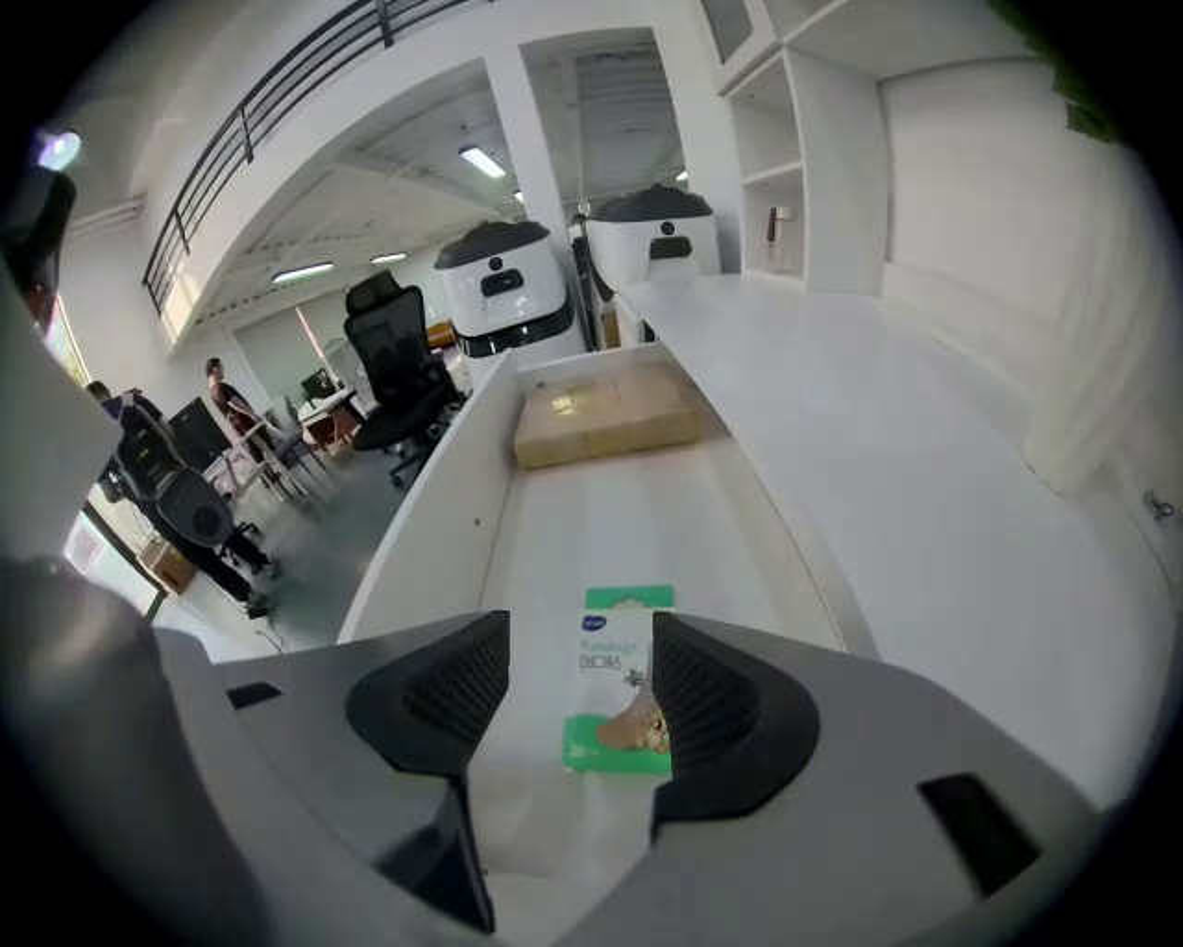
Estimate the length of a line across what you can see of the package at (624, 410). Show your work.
True span ≈ 21.2 cm
Opposite edges: (518, 429), (688, 400)
Apparent span = √((688 − 518)² + (429 − 400)²) = 172 px
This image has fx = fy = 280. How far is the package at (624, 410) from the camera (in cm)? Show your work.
Depth = focal length × true span ÷ apparent span = 280 × 21.2 ÷ 172 = 34.5 cm
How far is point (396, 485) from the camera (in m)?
1.57
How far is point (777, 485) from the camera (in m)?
0.12
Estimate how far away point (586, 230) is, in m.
0.99
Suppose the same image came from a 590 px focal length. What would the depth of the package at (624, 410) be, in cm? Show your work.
Depth = focal length × true span ÷ apparent span = 590 × 21.2 ÷ 172 = 72.7 cm
